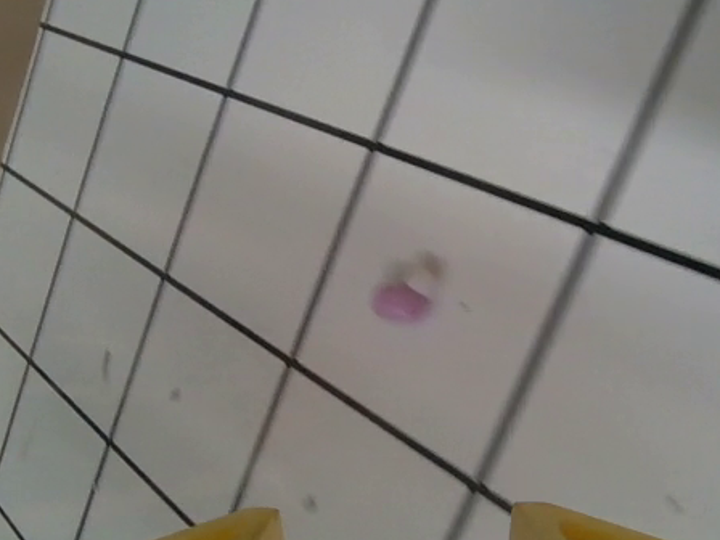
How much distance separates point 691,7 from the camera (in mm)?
201

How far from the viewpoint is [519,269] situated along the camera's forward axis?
0.224 metres

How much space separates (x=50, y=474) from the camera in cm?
38.3

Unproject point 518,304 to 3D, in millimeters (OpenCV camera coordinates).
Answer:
(56, 12, 222)

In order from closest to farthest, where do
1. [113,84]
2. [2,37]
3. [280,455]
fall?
[280,455]
[113,84]
[2,37]

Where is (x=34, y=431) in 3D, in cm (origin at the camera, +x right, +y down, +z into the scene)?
(-20.5, 10.2, 39.8)

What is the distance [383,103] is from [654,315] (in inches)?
5.43

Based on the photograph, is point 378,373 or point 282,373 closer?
point 378,373

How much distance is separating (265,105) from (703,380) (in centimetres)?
22.2

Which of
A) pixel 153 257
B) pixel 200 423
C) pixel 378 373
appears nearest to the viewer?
pixel 378 373

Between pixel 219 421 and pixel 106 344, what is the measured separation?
0.332 feet

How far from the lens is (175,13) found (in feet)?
1.172

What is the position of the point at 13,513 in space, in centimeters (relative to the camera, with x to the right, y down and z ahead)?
(-22.3, 15.6, 40.4)

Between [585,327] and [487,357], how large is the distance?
1.45 inches

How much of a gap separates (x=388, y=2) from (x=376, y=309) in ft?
0.428

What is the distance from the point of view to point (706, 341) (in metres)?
0.186

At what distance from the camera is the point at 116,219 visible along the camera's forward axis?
37.0cm

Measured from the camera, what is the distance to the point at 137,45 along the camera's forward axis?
37.6 centimetres

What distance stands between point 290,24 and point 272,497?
0.218m

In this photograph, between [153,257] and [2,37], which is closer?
[153,257]

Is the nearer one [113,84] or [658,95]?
[658,95]

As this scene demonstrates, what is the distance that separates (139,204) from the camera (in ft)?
1.177

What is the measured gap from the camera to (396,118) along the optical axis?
10.35 inches
